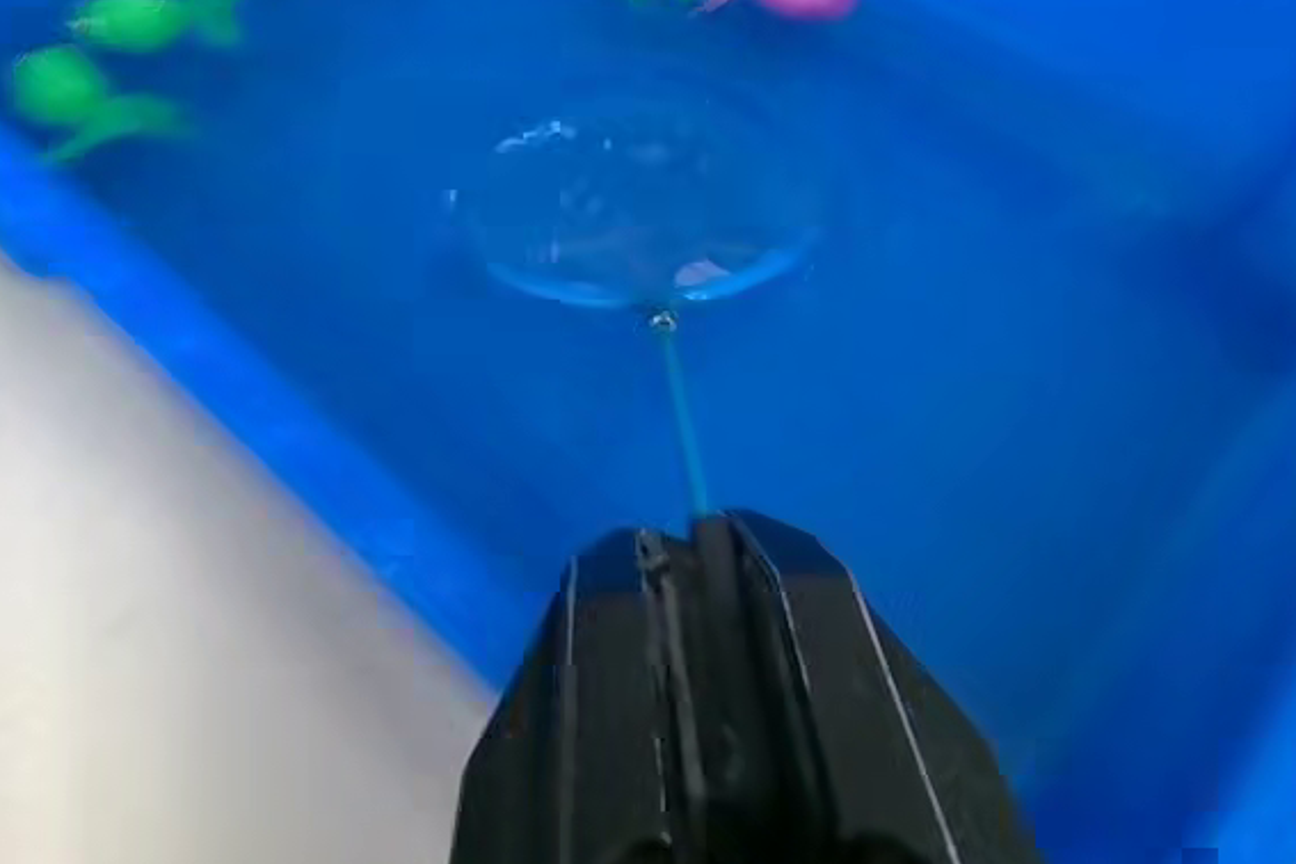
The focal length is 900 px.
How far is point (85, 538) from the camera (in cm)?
18.7
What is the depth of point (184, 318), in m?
0.133
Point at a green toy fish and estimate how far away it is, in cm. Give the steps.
Pixel: (133, 19)
Opposite edges: (73, 13), (237, 3)
Size in pixels = √((237 − 73)² + (13 − 3)²) = 164 px
Physical size ≈ 3.6 cm
Depth = focal length × physical size ÷ size in pixels = 900 × 3.6 ÷ 164 = 19.8 cm
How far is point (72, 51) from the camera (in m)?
0.201
